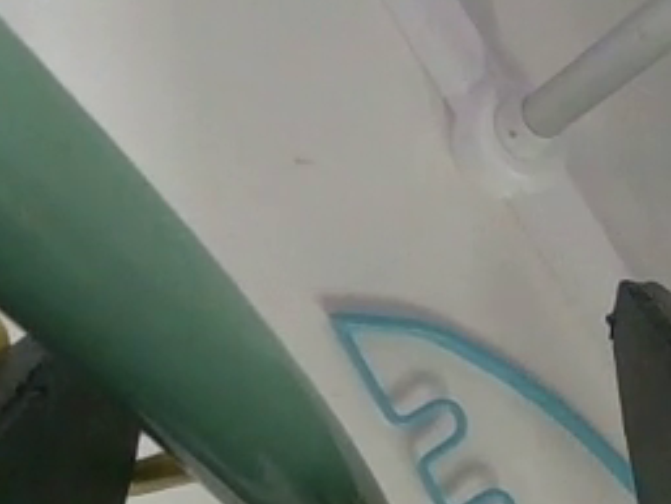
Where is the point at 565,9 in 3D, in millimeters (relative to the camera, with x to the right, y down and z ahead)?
(133, -141, 636)

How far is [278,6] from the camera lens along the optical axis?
1.867 feet

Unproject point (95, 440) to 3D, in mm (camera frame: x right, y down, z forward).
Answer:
(-26, 20, 125)

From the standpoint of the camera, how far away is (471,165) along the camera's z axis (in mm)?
574

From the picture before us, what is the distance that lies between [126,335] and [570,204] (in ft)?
1.681

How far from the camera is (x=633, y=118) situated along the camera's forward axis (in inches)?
24.78

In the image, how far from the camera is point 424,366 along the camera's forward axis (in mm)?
539

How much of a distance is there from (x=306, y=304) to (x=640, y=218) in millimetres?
203

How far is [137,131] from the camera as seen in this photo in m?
0.524

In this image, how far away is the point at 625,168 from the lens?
61.7 cm

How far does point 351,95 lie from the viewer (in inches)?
22.41

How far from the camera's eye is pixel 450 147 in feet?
1.905

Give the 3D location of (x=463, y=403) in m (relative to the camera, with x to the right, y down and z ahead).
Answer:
(0.062, 0.072, 0.541)

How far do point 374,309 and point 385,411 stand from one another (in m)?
0.049

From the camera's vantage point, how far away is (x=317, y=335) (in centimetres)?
52.7
